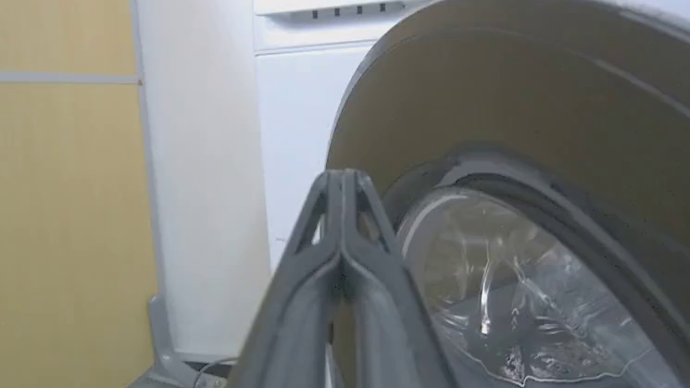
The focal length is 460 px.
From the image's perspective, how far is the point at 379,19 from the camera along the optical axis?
0.418 meters

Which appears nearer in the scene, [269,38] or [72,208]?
[269,38]

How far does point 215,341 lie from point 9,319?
19.24 inches

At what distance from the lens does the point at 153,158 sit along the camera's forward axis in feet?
3.581

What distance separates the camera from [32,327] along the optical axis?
0.828 meters

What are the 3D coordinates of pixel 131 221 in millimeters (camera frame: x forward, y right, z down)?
(1043, -491, 64)

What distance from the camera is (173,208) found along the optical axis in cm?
111.1

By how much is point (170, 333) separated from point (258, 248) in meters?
0.354

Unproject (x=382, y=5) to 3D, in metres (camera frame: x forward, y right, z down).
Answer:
(0.418, 0.034, -0.180)

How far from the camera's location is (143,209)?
1080 millimetres

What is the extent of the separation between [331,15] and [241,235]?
2.471 feet

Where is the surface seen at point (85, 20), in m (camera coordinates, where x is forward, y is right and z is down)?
(0.888, -0.530, -0.352)

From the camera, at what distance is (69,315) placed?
899 millimetres

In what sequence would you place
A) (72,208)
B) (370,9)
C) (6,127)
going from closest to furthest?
(370,9) → (6,127) → (72,208)

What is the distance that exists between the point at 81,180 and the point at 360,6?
75.2cm

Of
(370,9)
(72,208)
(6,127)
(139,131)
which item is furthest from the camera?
(139,131)

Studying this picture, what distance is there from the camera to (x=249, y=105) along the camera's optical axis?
99.9 cm

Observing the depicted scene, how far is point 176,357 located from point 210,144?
0.534m

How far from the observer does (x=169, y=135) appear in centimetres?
106.7

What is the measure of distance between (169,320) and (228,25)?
75.2 centimetres

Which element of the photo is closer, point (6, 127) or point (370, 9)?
point (370, 9)

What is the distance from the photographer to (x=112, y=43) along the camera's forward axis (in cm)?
95.9

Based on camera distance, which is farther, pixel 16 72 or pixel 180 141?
pixel 180 141
